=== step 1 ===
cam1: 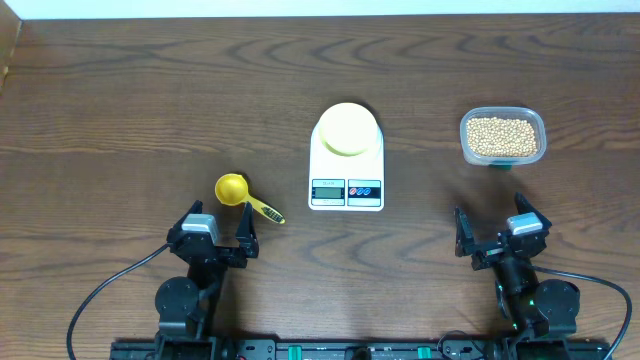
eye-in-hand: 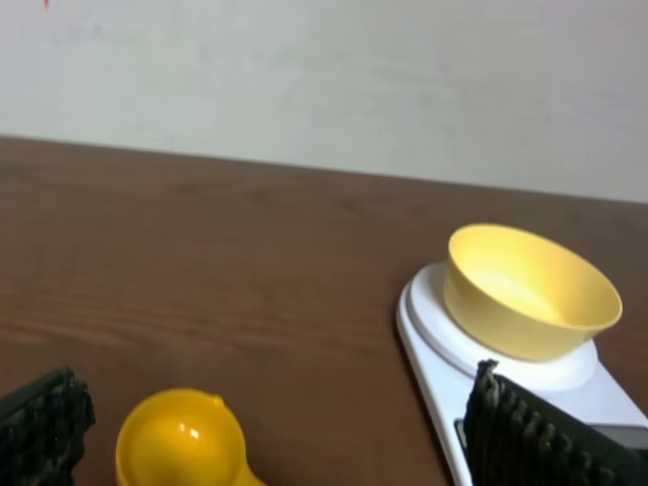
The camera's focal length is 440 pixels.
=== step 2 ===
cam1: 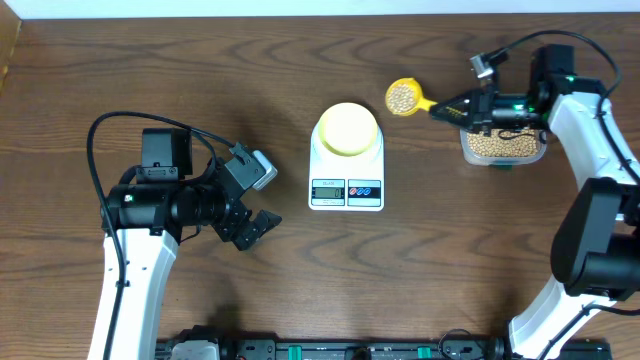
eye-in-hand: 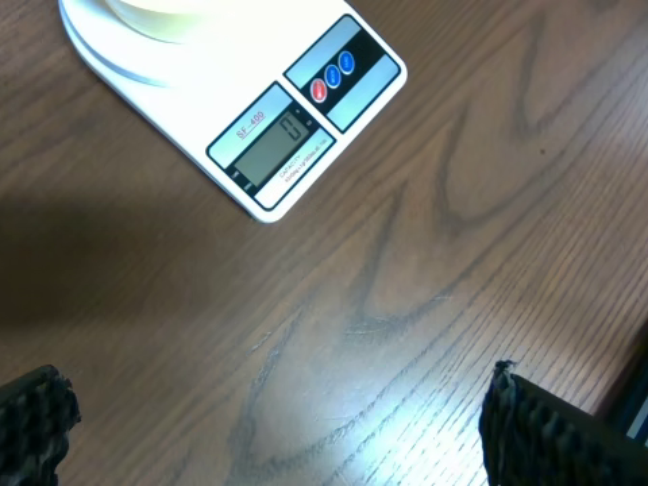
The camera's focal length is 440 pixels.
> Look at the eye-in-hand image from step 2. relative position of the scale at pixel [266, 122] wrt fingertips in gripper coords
0.9 cm to the left / 1.9 cm up / 21.2 cm forward
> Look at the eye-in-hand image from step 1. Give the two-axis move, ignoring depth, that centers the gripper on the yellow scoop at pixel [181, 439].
5.4 cm to the left / 13.0 cm down
